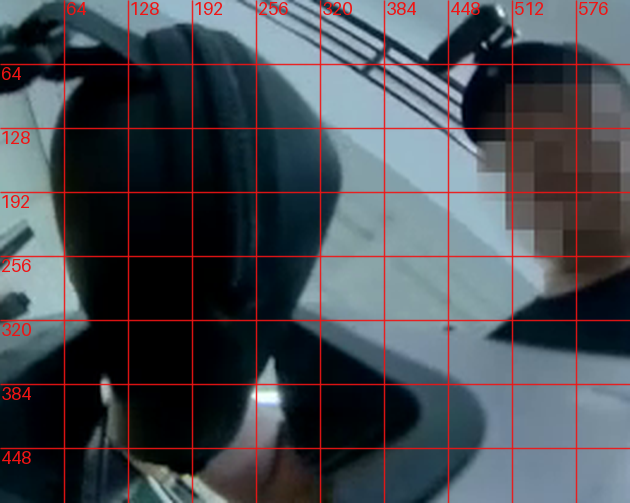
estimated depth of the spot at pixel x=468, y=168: 6.1 feet
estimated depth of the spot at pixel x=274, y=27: 5.7 feet
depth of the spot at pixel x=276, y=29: 5.7 feet
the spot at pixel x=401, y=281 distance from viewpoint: 7.5 feet
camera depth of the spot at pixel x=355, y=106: 5.6 feet
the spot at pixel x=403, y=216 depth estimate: 6.2 feet
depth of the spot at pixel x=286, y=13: 6.5 feet
